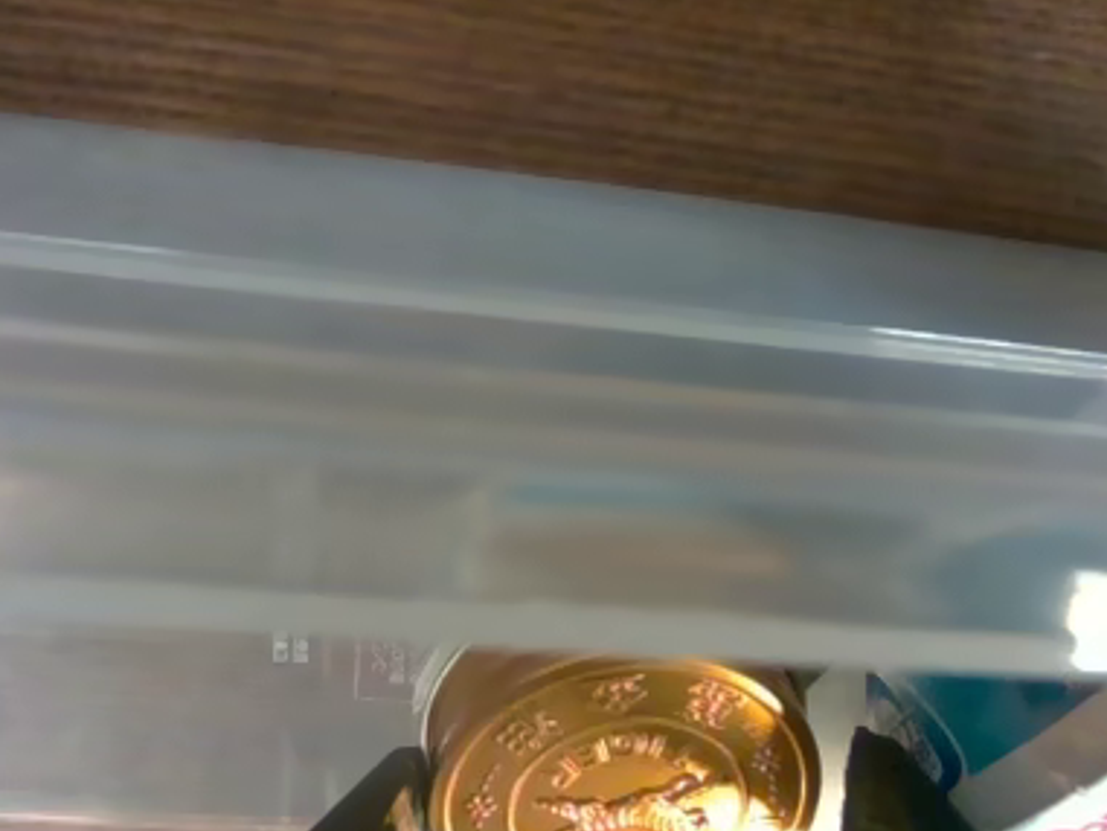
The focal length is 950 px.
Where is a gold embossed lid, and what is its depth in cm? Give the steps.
Pixel: (626, 780)
Edge pixels: (434, 792), (815, 804)
Size in the image = √((815 − 434)² + (804 − 792)²) = 381 px
Real size ≈ 3.6 cm
Distance = focal length × real size ÷ size in the image = 950 × 3.6 ÷ 381 = 9.0 cm
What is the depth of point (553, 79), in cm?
11.6
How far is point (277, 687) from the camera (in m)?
0.150
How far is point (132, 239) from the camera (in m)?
0.110
